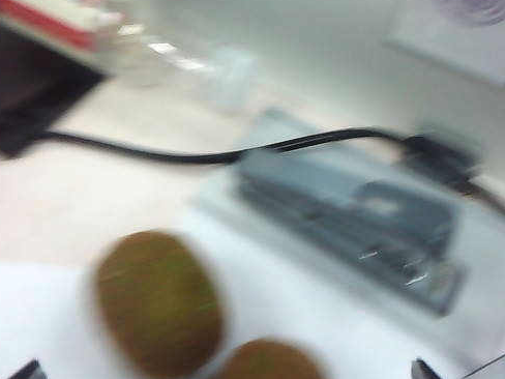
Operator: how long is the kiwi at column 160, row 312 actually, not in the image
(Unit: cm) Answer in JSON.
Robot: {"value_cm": 6.7}
